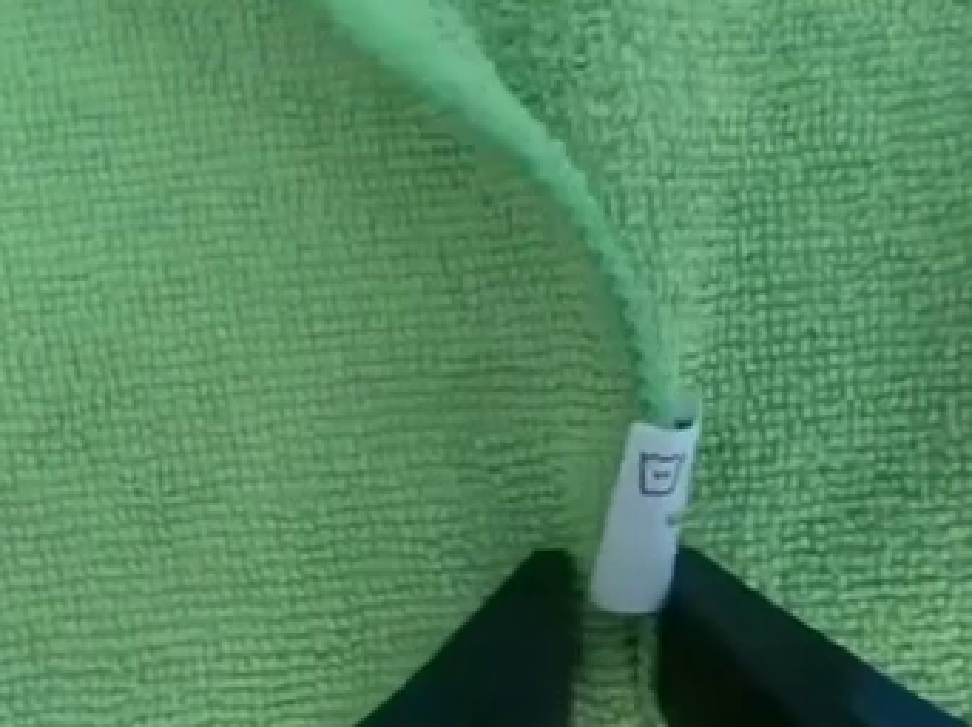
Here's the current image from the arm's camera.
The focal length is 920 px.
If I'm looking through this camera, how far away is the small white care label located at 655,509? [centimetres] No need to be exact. 9 cm
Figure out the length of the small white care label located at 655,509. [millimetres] 20 mm
